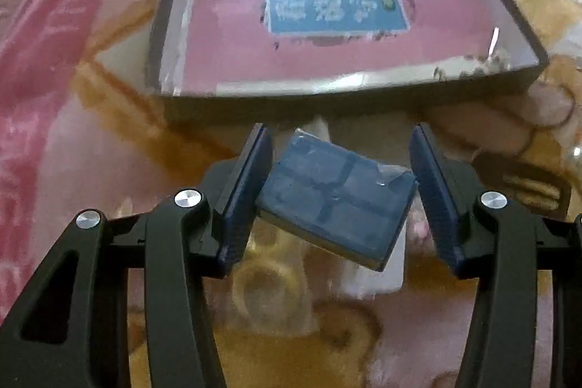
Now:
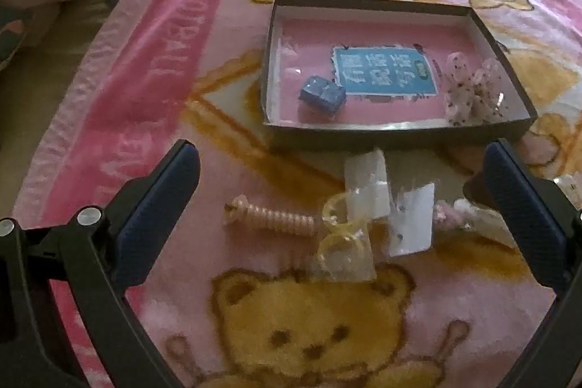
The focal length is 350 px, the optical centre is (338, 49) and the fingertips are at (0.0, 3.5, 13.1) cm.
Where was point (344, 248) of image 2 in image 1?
[268, 285]
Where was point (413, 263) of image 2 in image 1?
[378, 299]
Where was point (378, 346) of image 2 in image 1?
out of view
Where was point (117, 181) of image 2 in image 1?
out of view
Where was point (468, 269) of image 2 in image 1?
[462, 299]
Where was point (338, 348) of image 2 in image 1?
out of view
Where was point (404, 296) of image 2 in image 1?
[366, 347]
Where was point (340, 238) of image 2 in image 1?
[262, 270]
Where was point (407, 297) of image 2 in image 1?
[372, 349]
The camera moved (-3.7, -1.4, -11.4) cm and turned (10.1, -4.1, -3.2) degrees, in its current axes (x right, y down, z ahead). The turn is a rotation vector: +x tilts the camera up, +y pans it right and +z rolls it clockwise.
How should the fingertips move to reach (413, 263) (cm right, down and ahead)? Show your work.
In image 1: (378, 299)
Lens distortion: large, but it has little effect on this depth
Corrected for the turn = (378, 299) rotated by (-10.1, 4.1, 3.2) degrees = (394, 414)
Parallax in y = 414 - 263 = 151 px
Pixels from centre = 414 - 49 = 365 px
Depth = (focal length × move down - pixels from centre × move ahead) / parallax = (350 × (-1.4) - 365 × (-11.4)) / 151 = (-490 - (-4161)) / 151 = 3671 / 151 = 24.3 cm
Right of the camera ≈ 6.1 cm
Down from the camera ≈ 17.6 cm
From the fingertips = (right, down, depth) - fingertips = (6.1, 17.6, 24.3) - (0.0, 3.5, 13.1) = (6.1, 14.1, 11.2) cm
Is that point where the fingertips would close? no
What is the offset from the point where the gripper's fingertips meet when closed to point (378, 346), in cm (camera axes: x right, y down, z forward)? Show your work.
In image 1: out of view, so can't triangulate
Depth ≈ 18.3 cm
Right of the camera ≈ 2.9 cm
Down from the camera ≈ 21.5 cm
From the fingertips = (right, down, depth) - fingertips = (2.9, 21.5, 18.3) - (0.0, 3.5, 13.1) = (2.9, 18.0, 5.2) cm
Is that point where the fingertips would close? no
